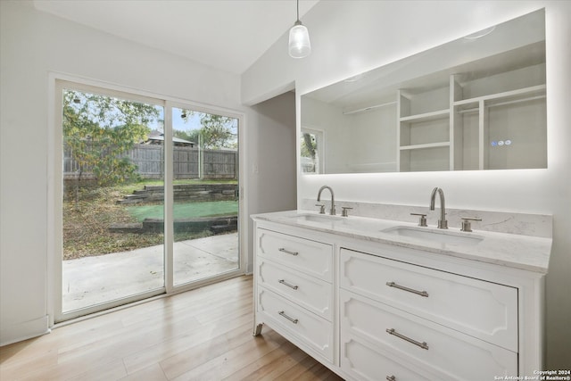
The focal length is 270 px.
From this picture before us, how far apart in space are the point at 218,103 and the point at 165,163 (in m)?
0.91

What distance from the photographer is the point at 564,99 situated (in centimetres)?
122

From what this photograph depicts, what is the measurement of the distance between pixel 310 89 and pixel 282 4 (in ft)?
2.55

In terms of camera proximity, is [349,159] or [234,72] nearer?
[349,159]

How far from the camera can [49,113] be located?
207 centimetres

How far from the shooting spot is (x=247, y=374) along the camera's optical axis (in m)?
1.59

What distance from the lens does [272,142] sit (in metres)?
3.59

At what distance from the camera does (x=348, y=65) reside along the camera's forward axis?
6.87 ft

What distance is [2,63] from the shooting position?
187 cm

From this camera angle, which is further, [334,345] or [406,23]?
[406,23]

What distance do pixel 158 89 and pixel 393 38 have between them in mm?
2135

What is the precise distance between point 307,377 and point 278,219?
95cm

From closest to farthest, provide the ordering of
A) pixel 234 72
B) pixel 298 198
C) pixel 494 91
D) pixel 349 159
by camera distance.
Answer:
1. pixel 494 91
2. pixel 349 159
3. pixel 298 198
4. pixel 234 72

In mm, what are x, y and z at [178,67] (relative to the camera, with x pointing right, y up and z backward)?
(-1100, 1270, -2736)

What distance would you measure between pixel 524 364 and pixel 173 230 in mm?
2746

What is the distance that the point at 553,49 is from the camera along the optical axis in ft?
4.10

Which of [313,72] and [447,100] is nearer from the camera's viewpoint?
[447,100]

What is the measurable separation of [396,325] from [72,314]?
2567 mm

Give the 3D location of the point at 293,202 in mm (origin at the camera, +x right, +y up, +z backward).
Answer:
(128, -189, -4012)

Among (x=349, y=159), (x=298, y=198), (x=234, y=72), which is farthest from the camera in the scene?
(x=234, y=72)

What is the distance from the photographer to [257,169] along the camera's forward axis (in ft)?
11.2

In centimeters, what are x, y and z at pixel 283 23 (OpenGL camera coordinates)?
(-2, 162, -258)

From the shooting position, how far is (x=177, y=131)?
281 centimetres
